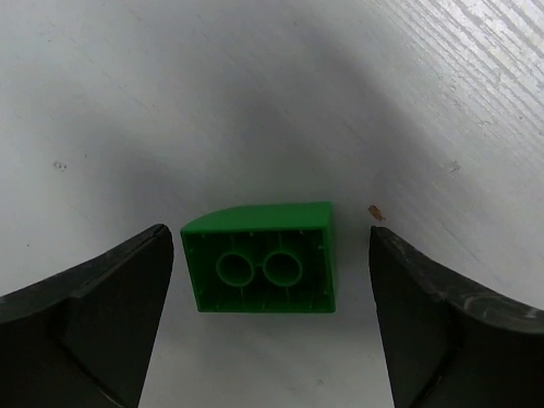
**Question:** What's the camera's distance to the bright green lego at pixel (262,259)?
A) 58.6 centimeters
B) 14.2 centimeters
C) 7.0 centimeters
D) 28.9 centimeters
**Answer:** B)

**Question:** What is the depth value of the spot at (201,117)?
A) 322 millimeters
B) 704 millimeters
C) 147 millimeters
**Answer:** C)

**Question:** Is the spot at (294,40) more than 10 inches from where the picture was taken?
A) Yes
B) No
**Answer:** B)

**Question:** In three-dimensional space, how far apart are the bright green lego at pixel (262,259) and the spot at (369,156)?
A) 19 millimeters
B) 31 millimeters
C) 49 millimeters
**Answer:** C)

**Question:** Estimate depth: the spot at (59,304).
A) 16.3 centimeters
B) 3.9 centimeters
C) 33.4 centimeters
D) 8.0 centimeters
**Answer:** D)

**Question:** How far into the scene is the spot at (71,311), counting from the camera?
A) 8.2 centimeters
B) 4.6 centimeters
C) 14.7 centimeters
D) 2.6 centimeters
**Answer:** A)

